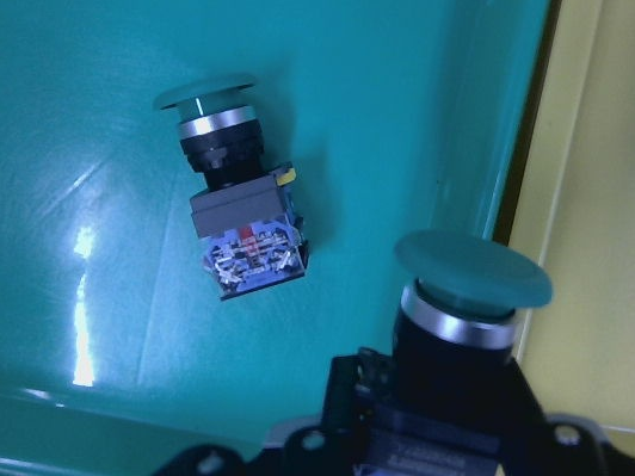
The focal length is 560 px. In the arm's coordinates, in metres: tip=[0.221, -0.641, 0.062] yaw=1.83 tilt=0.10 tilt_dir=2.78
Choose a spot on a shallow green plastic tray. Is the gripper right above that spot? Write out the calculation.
Shallow green plastic tray: at (383, 23)
Spot straight below the gripper: (422, 389)
Gap right in the image ≈ -0.006 m
Gap up in the image ≈ 0.121 m
Image right, in the arm's axes = (cos(yaw), sin(yaw)) = (cos(1.83), sin(1.83)) = (-0.256, 0.967)
Image up, in the arm's axes = (-sin(yaw), cos(yaw)) = (-0.967, -0.256)
Move = gap right × image right + gap up × image up = -0.006 × (-0.256, 0.967) + 0.121 × (-0.967, -0.256) = (-0.115, -0.037) m
New position = tip + move = (0.221, -0.641) + (-0.115, -0.037) = (0.106, -0.678) m
Distance to move = √((-0.115)² + (-0.037)²) = 0.121 m
Lined up (within 0.02 m)? 0.121 ≥ 0.02, so no
